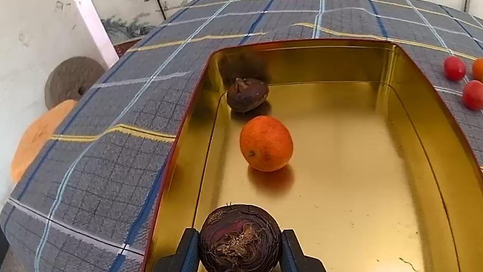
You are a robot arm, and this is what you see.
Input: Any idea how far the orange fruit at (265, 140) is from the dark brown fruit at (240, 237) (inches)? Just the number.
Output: 2.8
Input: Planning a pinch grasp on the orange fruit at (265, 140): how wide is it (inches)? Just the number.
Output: 1.3
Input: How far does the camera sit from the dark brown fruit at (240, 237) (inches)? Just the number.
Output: 4.1
